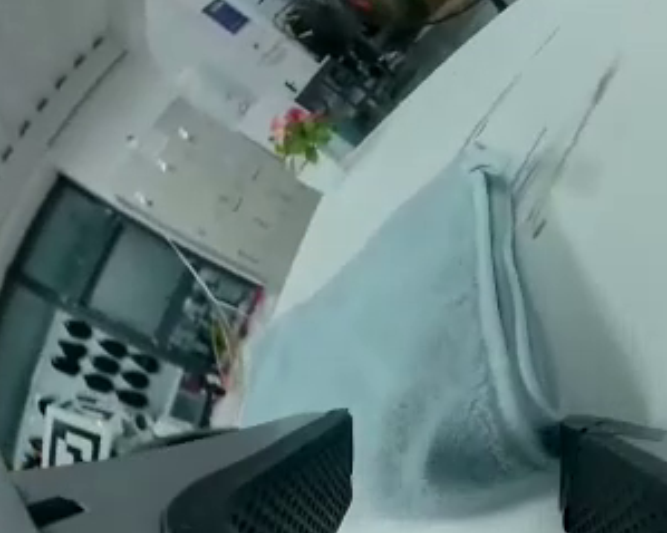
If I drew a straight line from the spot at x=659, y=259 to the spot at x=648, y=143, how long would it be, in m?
The distance is about 0.059 metres.
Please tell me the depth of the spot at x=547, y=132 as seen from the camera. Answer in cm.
About 15.9 centimetres from the camera.
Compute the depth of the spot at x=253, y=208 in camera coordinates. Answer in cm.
Maybe 278.7 centimetres.
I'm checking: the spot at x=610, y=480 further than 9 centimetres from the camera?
No
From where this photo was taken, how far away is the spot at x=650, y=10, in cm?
11.4 centimetres from the camera.
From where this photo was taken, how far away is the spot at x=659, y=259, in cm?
It's about 7.6 centimetres away.
